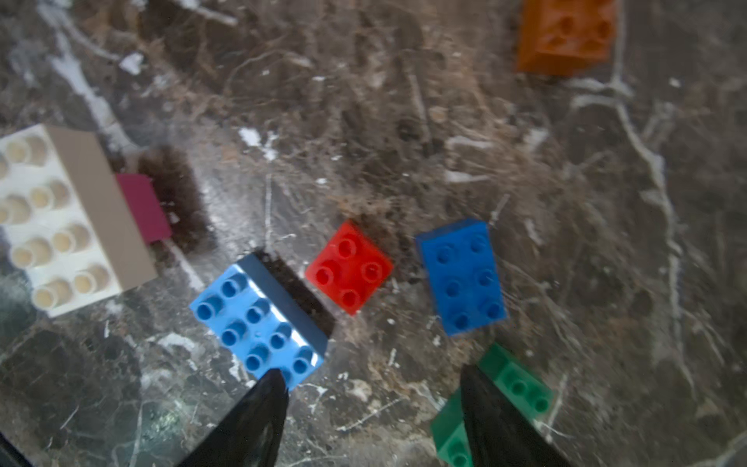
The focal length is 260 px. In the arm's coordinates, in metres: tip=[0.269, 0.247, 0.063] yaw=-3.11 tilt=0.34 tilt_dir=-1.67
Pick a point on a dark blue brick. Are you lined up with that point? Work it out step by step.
Dark blue brick: pixel (455, 250)
Going straight down, the gripper lands at: (369, 314)
Offset right in the picture ≈ 0.040 m
Offset up in the picture ≈ 0.039 m
Picture right, in the arm's axes = (cos(yaw), sin(yaw)) = (cos(-3.11), sin(-3.11)) = (-1.000, -0.032)
Picture up, in the arm's axes = (-sin(yaw), cos(yaw)) = (0.032, -1.000)
Move = offset right × picture right + offset up × picture up = 0.040 × (-1.000, -0.032) + 0.039 × (0.032, -1.000) = (-0.039, -0.040) m
Target = tip + move = (0.269, 0.247) + (-0.039, -0.040) = (0.230, 0.207) m
Length of the move = √((-0.039)² + (-0.040)²) = 0.056 m
Lined up (within 0.02 m)? 0.056 ≥ 0.02, so no
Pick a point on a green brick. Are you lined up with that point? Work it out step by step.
Green brick: pixel (522, 388)
Going straight down, the gripper lands at: (369, 314)
Offset right in the picture ≈ 0.079 m
Offset up in the picture ≈ -0.029 m
Picture right, in the arm's axes = (cos(yaw), sin(yaw)) = (cos(-3.11), sin(-3.11)) = (-1.000, -0.032)
Picture up, in the arm's axes = (-sin(yaw), cos(yaw)) = (0.032, -1.000)
Move = offset right × picture right + offset up × picture up = 0.079 × (-1.000, -0.032) + (-0.029) × (0.032, -1.000) = (-0.080, 0.026) m
Target = tip + move = (0.269, 0.247) + (-0.080, 0.026) = (0.189, 0.273) m
Length of the move = √((-0.080)² + 0.026²) = 0.084 m
Lined up (within 0.02 m)? 0.084 ≥ 0.02, so no
